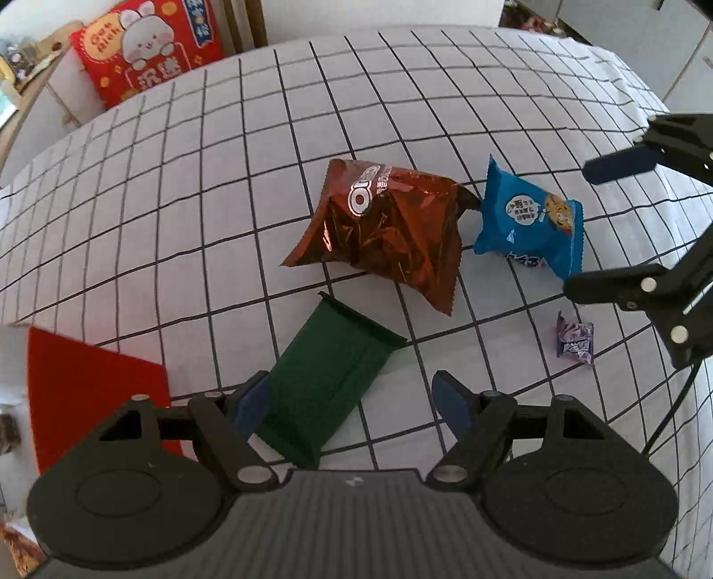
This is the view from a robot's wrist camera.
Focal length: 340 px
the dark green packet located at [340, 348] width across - 5 centimetres
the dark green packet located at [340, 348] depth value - 17 centimetres
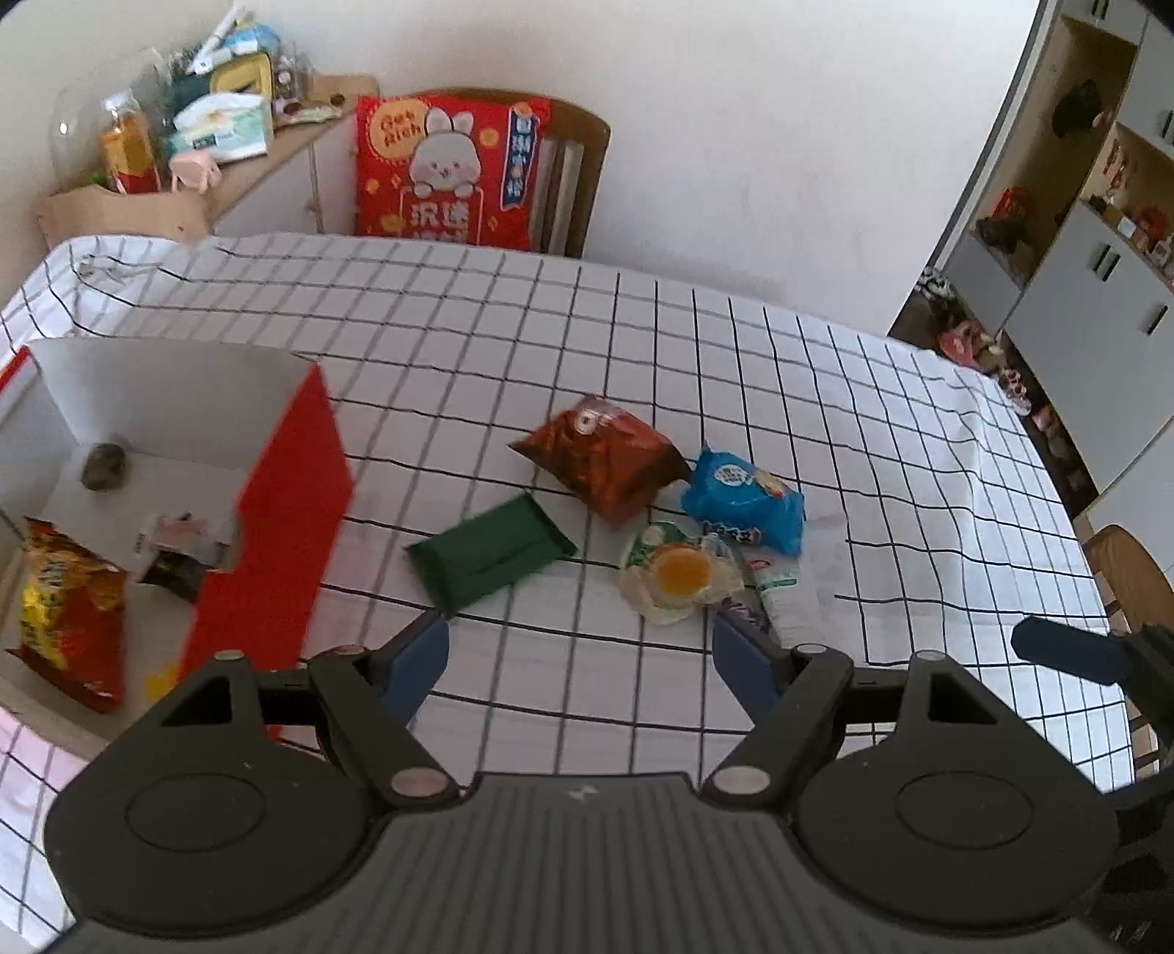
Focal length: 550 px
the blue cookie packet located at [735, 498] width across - 5 centimetres
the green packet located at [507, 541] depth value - 32 centimetres
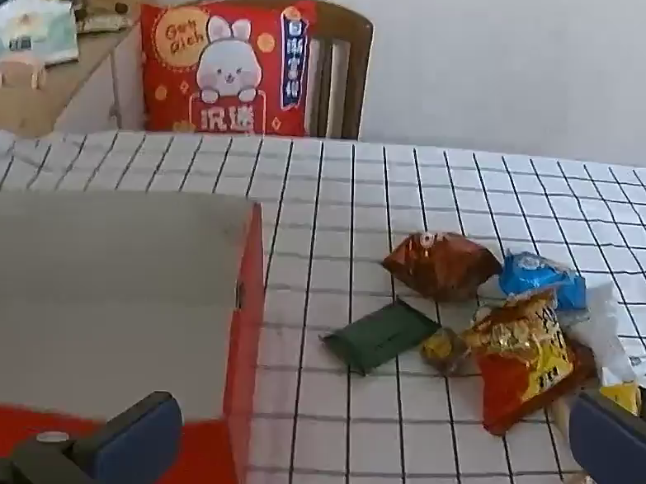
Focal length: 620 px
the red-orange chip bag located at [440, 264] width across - 7 centimetres
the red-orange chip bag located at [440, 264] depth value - 50 centimetres
